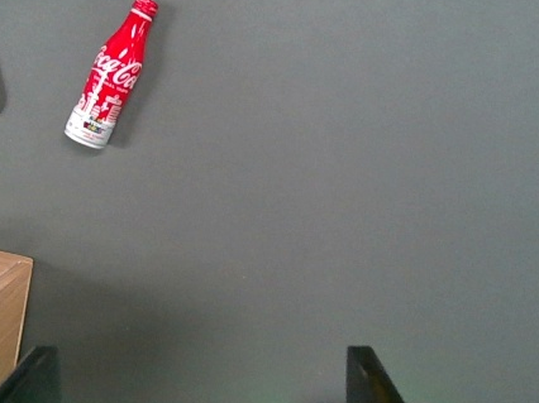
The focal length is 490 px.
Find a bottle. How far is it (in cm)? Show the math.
Location: (117, 65)
Opposite edges: (94, 61), (135, 80)
Apparent size = √((135 - 94)² + (80 - 61)²) = 45 px
Real size ≈ 5.2 cm
Distance from the camera = focal length × real size / apparent size = 490 × 5.2 / 45 = 56.6 cm
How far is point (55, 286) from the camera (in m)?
0.662
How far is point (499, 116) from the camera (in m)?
0.629
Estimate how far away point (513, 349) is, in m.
0.689
